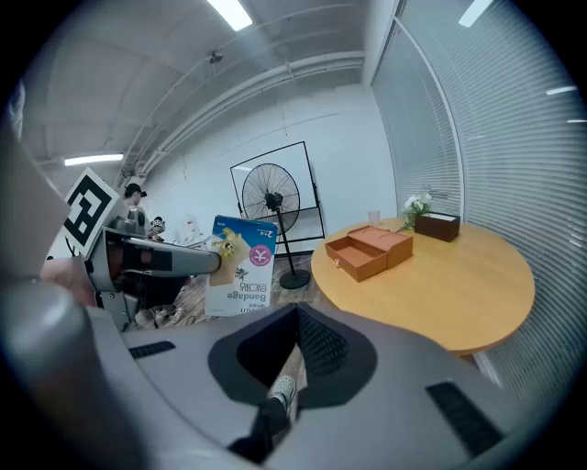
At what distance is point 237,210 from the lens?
251.0cm

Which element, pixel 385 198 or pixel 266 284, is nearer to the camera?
pixel 266 284

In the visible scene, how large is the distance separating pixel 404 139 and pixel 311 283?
1906mm

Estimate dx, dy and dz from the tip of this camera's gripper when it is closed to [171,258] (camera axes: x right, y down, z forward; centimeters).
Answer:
(-11.5, -3.1, 0.3)

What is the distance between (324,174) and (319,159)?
0.24m

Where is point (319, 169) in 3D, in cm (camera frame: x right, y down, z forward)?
(35.8, -97.0, 189.1)

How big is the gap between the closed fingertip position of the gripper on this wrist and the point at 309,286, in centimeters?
156.0

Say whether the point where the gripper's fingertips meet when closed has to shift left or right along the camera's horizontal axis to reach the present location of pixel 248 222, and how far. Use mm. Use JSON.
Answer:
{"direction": "left", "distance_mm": 57}

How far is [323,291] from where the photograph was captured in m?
0.39

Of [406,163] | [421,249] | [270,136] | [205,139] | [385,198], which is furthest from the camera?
[205,139]

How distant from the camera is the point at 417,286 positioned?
0.29 m

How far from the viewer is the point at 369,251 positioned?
0.49 metres

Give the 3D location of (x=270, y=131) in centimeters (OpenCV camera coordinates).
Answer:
(-40.5, -168.8, 191.9)

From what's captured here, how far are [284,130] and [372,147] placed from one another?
1.33 m

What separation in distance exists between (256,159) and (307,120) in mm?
978

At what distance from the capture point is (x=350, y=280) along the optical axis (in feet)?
1.33

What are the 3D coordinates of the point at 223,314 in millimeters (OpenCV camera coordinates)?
(-93, 102, 154)

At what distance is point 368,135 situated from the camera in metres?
1.50

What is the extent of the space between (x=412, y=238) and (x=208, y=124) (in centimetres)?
357.7

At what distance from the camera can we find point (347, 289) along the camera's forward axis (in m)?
0.37

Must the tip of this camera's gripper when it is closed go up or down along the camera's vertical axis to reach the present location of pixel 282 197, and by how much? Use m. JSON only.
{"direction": "up", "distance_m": 0.477}

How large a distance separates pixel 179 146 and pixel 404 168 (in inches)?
173.82

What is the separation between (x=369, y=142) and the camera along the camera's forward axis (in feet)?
5.00

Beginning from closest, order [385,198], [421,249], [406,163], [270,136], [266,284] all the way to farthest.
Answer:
[266,284], [421,249], [406,163], [385,198], [270,136]

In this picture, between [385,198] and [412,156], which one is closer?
[412,156]

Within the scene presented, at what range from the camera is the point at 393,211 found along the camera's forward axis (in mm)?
1664

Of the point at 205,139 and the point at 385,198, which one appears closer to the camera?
the point at 385,198
